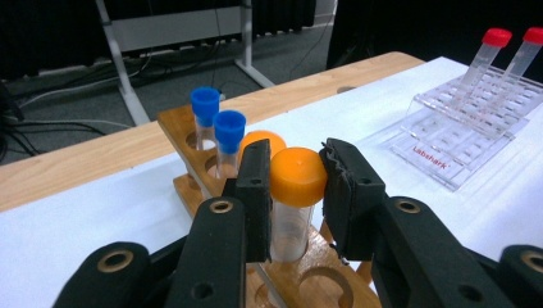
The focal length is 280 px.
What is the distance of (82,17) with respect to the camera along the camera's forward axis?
1.614m

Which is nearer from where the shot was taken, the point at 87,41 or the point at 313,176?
the point at 313,176

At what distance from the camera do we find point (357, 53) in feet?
4.851

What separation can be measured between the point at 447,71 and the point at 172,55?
1873 millimetres

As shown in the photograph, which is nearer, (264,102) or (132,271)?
(132,271)

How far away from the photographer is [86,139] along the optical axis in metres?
1.260

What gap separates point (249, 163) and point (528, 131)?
455 mm

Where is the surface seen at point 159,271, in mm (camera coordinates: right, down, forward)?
(-26, 27, 65)

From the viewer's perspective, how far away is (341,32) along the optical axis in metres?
1.417

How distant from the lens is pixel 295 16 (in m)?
2.373

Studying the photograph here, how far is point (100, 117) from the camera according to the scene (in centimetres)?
138.9

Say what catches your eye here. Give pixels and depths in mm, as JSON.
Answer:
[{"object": "tube", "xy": [293, 212], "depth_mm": 91}, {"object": "wooden test-tube rack", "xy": [307, 279], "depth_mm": 123}]

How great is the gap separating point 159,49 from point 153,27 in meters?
0.532

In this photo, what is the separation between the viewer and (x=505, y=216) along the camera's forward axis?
0.859 feet

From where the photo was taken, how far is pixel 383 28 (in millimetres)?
1352

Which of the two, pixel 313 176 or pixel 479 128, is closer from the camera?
pixel 313 176

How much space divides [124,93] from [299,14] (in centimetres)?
161.5

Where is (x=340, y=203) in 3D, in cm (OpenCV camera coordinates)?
(2.0, 1.4, 7.9)
